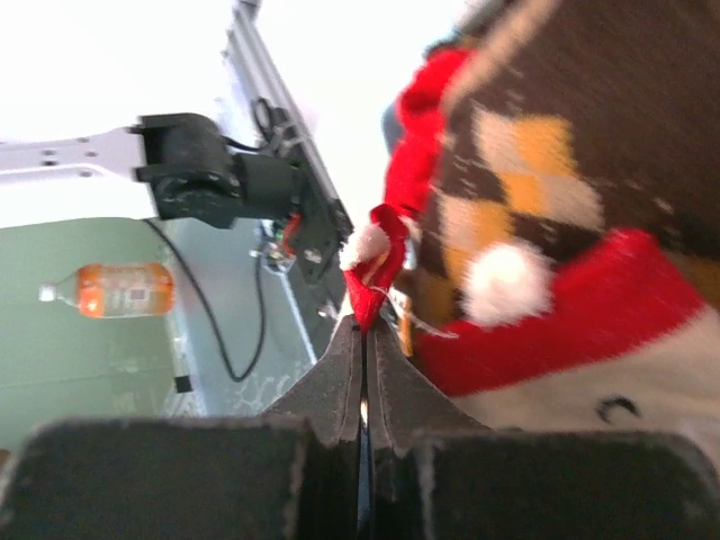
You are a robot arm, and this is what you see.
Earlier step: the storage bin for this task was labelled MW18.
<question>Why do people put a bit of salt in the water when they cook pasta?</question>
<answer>The salt seasons the pasta as it cooks, so it tastes less bland.</answer>
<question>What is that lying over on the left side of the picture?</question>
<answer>It's a clear plastic bottle with orange contents or an orange label, lying on its side.</answer>
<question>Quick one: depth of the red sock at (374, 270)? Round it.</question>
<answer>0.13 metres</answer>
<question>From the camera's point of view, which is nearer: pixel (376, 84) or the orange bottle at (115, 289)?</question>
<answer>Pixel (376, 84)</answer>
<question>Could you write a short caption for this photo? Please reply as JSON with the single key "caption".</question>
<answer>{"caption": "A gripper pinches a bit of red and white fabric beside a brown checked textile"}</answer>
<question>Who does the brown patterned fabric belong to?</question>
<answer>Can't tell from a photo.</answer>
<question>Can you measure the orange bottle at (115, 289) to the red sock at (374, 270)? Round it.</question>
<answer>0.81 metres</answer>
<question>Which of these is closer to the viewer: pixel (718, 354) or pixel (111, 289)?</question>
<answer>Pixel (718, 354)</answer>
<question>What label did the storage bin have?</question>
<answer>The storage bin was labelled MW18.</answer>
